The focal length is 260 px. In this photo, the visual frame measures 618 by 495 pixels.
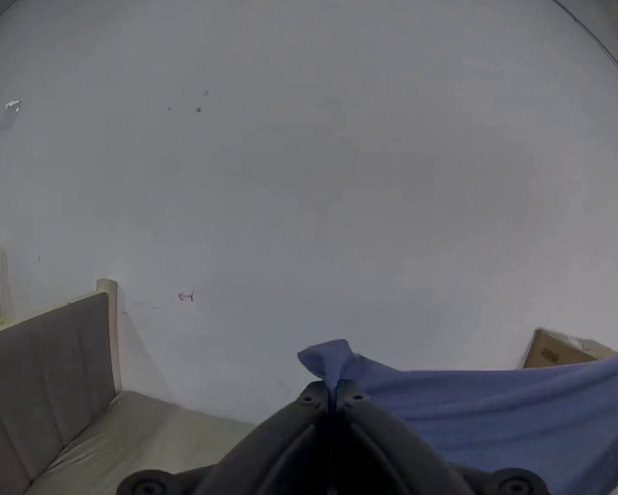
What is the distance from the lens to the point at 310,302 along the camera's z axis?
71.7cm

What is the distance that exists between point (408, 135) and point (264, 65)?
48.6 cm

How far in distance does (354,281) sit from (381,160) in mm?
351

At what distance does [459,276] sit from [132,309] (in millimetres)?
1037

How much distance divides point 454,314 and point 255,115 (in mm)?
851

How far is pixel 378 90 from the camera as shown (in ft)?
2.292

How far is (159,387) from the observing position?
0.719m

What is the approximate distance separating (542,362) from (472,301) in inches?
17.22

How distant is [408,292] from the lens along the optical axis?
72.3cm

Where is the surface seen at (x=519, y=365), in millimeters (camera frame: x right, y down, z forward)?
(838, 454, 748)

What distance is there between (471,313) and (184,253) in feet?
2.989

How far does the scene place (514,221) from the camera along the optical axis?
2.366ft

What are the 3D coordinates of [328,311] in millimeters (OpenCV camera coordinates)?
(53, 180, 719)

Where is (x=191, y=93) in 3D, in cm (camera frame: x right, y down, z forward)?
(-36.7, -48.1, 68.6)

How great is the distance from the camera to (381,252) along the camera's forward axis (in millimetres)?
717

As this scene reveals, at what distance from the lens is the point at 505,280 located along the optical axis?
730 mm

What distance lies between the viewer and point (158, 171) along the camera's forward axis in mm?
694

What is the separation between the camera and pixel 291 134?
0.698 metres
